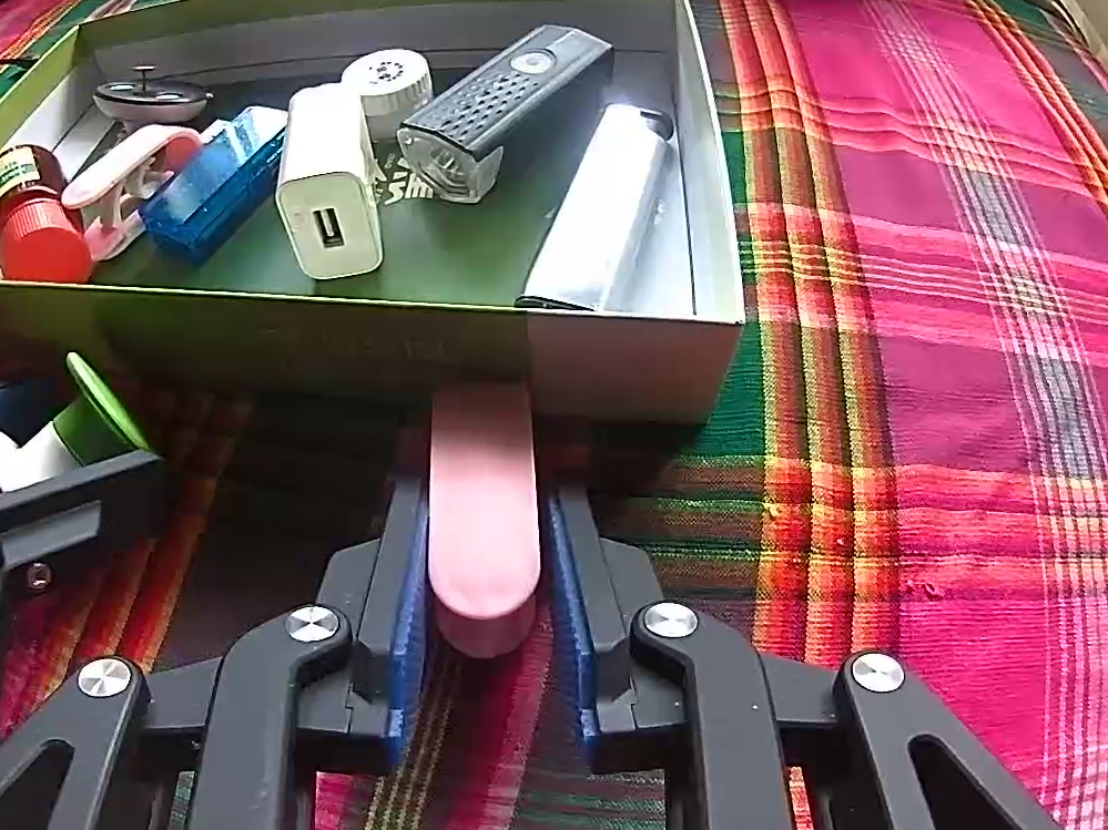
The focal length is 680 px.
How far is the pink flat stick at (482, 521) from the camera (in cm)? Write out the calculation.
True size ≈ 1.7 cm
Opposite edges: (428, 521), (539, 521)
Size in the image = 539 − 428 = 111 px
Distance from the camera = focal length × true size ÷ size in the image = 680 × 1.7 ÷ 111 = 10.4 cm
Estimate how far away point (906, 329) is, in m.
0.143
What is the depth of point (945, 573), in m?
0.107
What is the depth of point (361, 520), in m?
0.131
